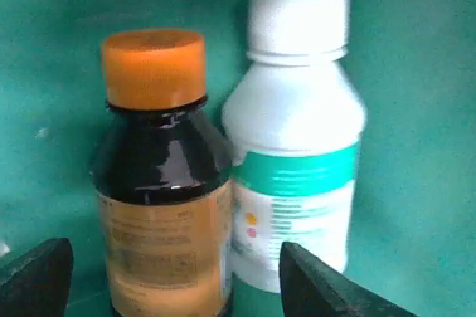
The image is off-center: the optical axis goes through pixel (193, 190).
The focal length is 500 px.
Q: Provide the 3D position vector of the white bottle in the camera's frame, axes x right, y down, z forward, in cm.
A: (3.0, -2.2, 14.6)
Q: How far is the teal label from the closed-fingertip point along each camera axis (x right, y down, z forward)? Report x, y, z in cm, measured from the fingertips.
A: (2.3, -2.3, 0.3)
